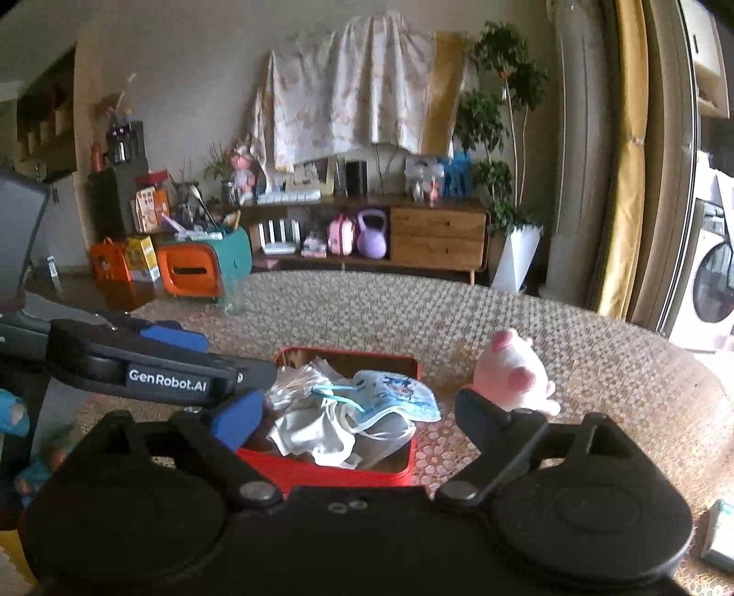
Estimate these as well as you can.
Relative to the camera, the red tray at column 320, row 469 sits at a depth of 27.3 cm.
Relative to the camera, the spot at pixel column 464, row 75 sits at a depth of 146.1 cm.
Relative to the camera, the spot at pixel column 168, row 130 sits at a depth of 203.1 cm.
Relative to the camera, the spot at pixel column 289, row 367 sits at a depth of 44.1 cm.
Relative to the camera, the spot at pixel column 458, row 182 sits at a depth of 182.4 cm.
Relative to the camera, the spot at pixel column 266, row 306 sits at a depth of 69.7 cm.
